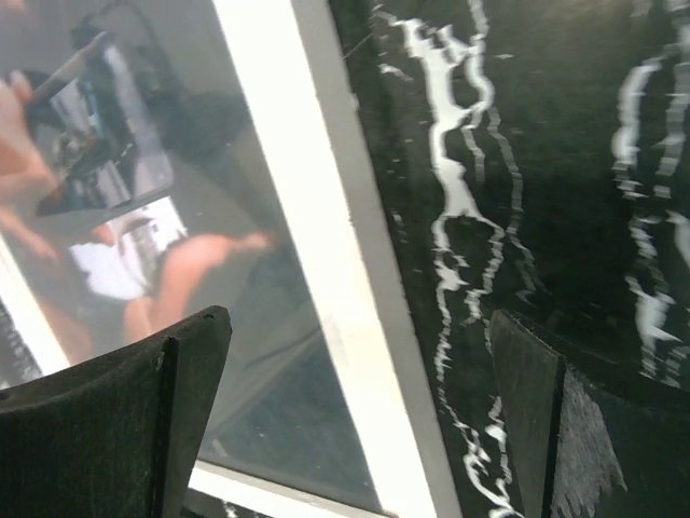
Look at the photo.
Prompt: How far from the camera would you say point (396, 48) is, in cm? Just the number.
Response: 14.5

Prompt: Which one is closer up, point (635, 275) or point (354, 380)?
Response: point (635, 275)

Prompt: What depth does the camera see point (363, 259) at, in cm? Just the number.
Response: 17.3

